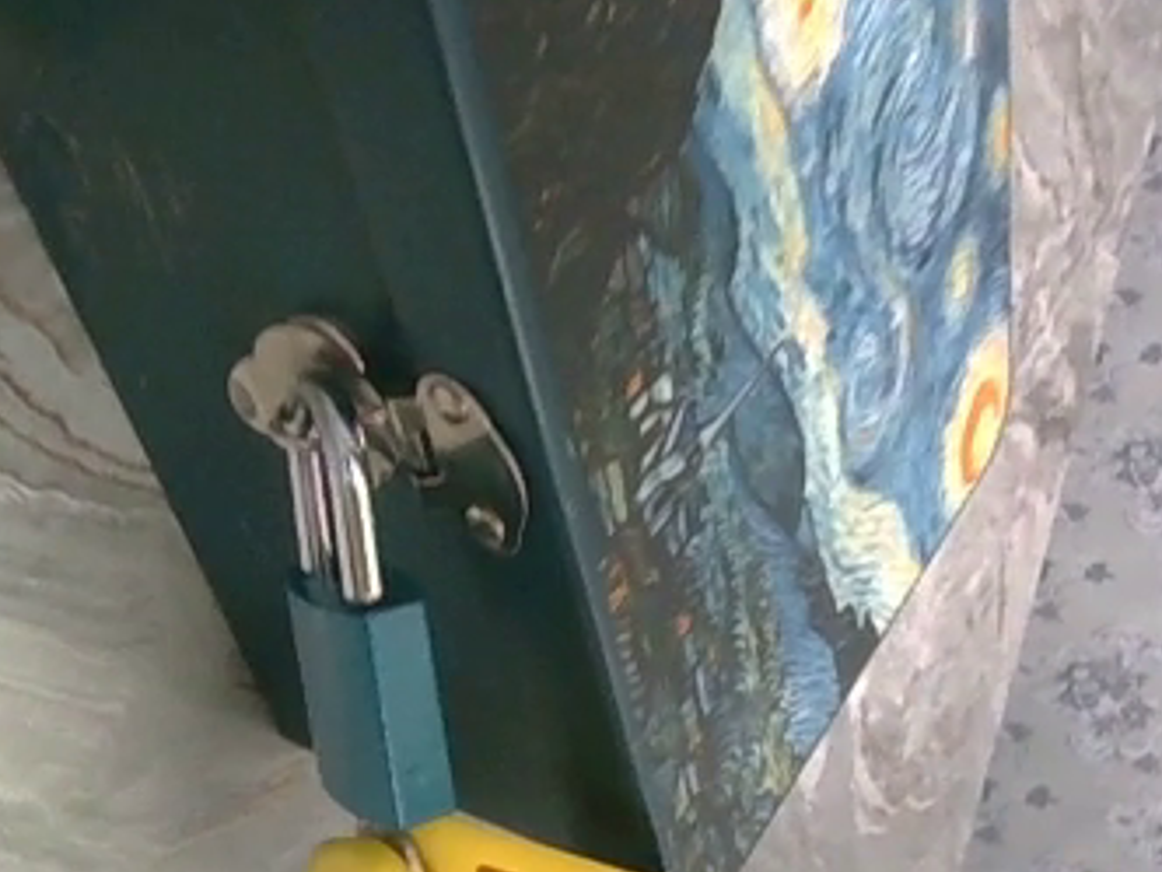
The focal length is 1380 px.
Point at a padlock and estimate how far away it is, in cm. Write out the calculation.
Pixel: (358, 625)
Edges: (317, 384), (396, 829)
Apparent size = sqrt((396 - 317)^2 + (829 - 384)^2) = 452 px
Physical size: about 4.7 cm
Distance = focal length * physical size / apparent size = 1380 * 4.7 / 452 = 14.3 cm
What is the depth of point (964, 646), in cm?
55.4
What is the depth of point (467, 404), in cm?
13.4
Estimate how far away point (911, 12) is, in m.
0.188
